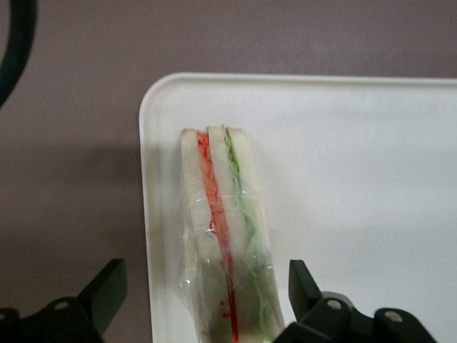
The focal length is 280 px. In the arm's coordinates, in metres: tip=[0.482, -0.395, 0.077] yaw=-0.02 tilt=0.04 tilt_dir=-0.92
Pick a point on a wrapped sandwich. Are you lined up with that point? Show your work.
Wrapped sandwich: at (226, 236)
Where the gripper would land: (209, 263)
Gap right in the picture ≈ 0.010 m
Gap up in the picture ≈ 0.016 m
Picture right, in the arm's axes = (cos(yaw), sin(yaw)) = (cos(-0.02), sin(-0.02)) = (1.000, -0.020)
Picture up, in the arm's axes = (-sin(yaw), cos(yaw)) = (0.020, 1.000)
Move = gap right · picture right + gap up · picture up = 0.010 · (1.000, -0.020) + 0.016 · (0.020, 1.000) = (0.010, 0.016) m
Goal = tip + move = (0.482, -0.395) + (0.010, 0.016) = (0.492, -0.379) m
Distance to move = √(0.010² + 0.016²) = 0.019 m
Lined up (within 0.02 m)? 0.019 < 0.02, so yes
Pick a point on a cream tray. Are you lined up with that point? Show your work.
Cream tray: at (356, 186)
Where the gripper would land: (209, 263)
Gap right in the picture ≈ 0.120 m
Gap up in the picture ≈ 0.027 m
Picture right, in the arm's axes = (cos(yaw), sin(yaw)) = (cos(-0.02), sin(-0.02)) = (1.000, -0.020)
Picture up, in the arm's axes = (-sin(yaw), cos(yaw)) = (0.020, 1.000)
Move = gap right · picture right + gap up · picture up = 0.120 · (1.000, -0.020) + 0.027 · (0.020, 1.000) = (0.121, 0.025) m
Goal = tip + move = (0.482, -0.395) + (0.121, 0.025) = (0.603, -0.370) m
Distance to move = √(0.121² + 0.025²) = 0.124 m
Lined up (within 0.02 m)? 0.124 ≥ 0.02, so no
